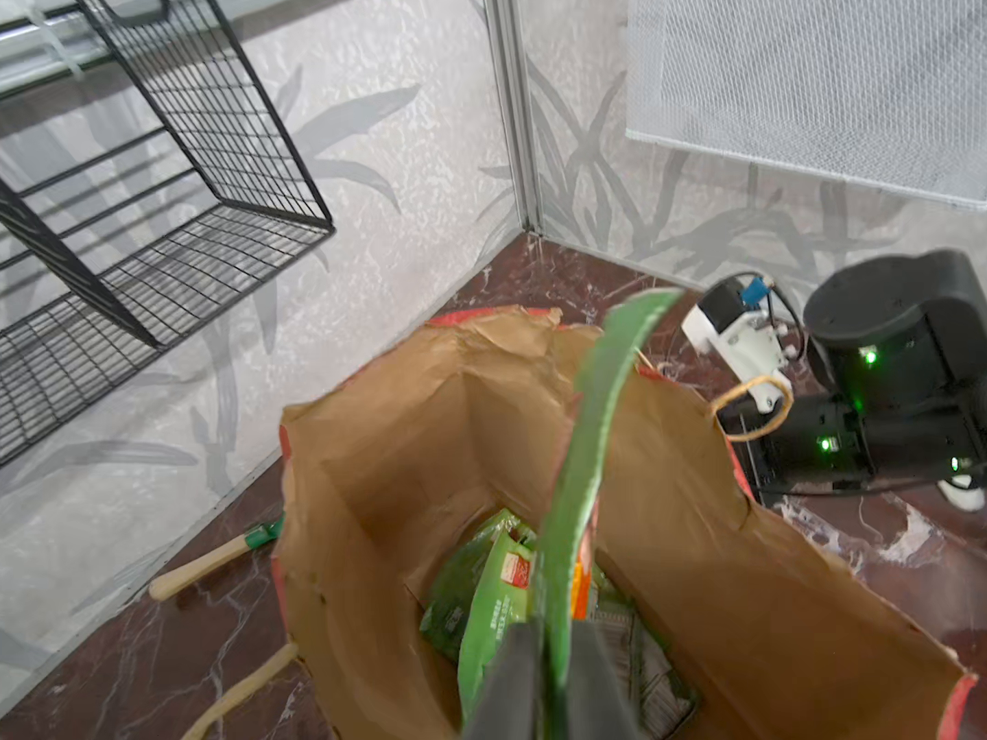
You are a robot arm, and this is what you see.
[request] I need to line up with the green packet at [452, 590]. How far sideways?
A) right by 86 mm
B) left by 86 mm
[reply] B
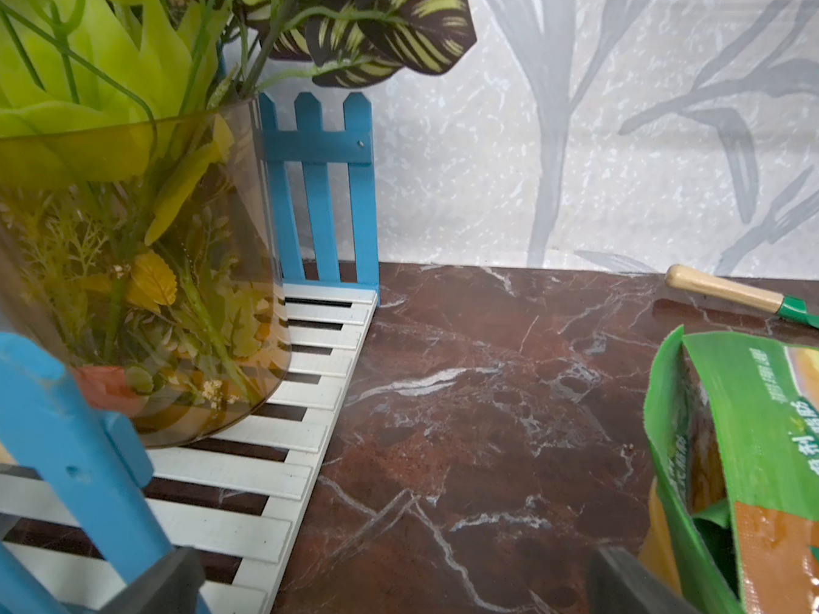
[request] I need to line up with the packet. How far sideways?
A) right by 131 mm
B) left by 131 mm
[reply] A
